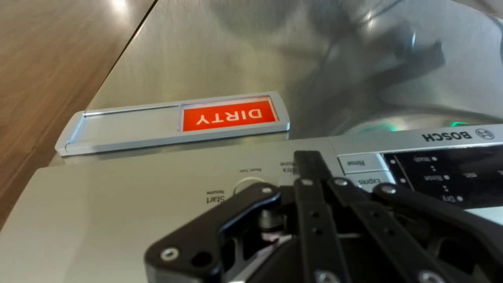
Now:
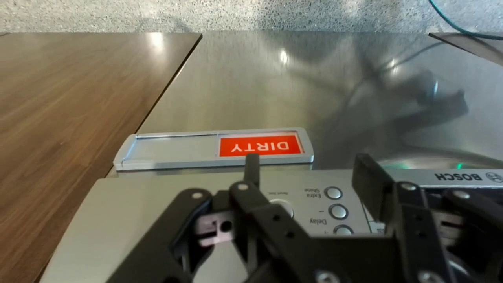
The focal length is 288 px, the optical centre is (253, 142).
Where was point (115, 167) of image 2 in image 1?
[59, 153]
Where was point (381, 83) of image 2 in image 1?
[358, 37]
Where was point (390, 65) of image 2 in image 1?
[366, 17]
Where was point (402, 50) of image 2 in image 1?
[379, 1]
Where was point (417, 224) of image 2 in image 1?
on the gripper
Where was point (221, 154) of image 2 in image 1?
[185, 128]
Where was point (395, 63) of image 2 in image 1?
[373, 14]
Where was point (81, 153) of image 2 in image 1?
[22, 138]
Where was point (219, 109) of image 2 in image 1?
[182, 76]
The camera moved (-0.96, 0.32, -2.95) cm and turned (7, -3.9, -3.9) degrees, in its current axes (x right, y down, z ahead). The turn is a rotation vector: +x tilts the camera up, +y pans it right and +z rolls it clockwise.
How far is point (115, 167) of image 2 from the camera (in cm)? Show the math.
In image 1: (59, 153)
Lens distortion: small
With the camera's turn undone = (59, 153) rotated by (-7, 3.9, 3.9) degrees = (83, 175)
Disparity in x = 83 - 115 = -32 px
Pixels from centre = 83 - 253 = -170 px
Depth = (focal length · move right - pixels from centre · move ahead) / disparity = (288 · (-0.96) - (-170) · (-2.95)) / (-32) = (-276.48 - 501.5) / (-32) = -777.98 / (-32) = 24.3 cm
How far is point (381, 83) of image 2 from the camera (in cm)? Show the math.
In image 1: (358, 37)
Lens distortion: small
With the camera's turn undone = (358, 37) rotated by (-7, 3.9, 3.9) degrees = (382, 81)
Disparity in y = 81 - 83 = -2 px, too small to triangulate
Depth ≈ 45.1 cm
